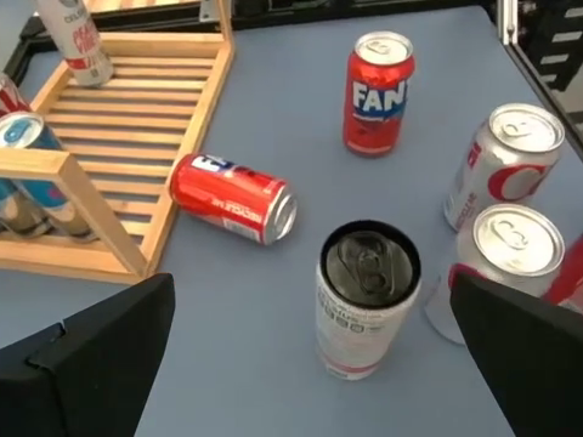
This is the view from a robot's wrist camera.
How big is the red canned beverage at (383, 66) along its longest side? 13.0cm.
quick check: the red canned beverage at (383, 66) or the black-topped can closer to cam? The black-topped can.
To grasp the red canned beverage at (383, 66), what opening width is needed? 6.2cm.
